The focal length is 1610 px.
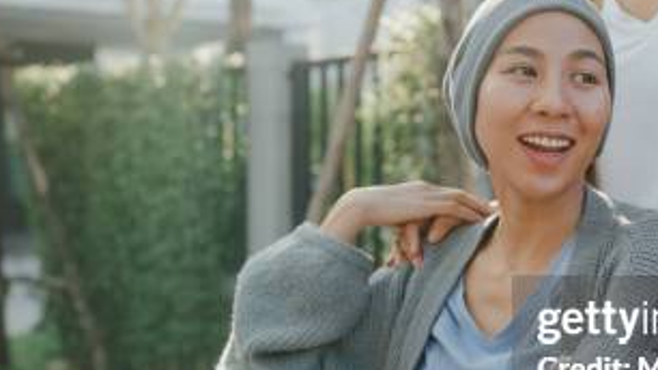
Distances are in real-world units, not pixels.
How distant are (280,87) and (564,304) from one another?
214 inches

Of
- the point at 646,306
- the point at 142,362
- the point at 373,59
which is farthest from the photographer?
the point at 142,362

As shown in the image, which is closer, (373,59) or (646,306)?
(646,306)

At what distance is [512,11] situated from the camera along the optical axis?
225 centimetres

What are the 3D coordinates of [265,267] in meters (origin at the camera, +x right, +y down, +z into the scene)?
(-0.10, 0.13, 2.49)

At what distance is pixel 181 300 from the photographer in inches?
311

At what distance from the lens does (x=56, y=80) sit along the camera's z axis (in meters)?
8.81

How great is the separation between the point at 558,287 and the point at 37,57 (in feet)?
80.0

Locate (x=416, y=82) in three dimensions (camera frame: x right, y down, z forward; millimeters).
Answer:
(347, -407, 6407)

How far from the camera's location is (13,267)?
20.0m

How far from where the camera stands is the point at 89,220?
8359 millimetres

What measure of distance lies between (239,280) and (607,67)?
67 cm

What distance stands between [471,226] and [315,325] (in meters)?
0.29

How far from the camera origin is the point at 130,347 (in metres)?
8.10

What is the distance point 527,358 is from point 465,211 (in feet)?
1.06

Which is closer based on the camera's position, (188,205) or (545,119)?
(545,119)

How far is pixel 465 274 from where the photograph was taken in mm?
2462

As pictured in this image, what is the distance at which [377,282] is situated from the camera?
2563 mm

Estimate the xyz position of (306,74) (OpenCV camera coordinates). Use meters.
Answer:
(-0.11, -0.52, 7.59)

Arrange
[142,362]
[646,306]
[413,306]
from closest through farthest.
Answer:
1. [646,306]
2. [413,306]
3. [142,362]

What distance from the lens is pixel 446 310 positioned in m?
2.44

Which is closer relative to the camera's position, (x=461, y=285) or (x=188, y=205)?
(x=461, y=285)

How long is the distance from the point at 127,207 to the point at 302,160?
1.05 m
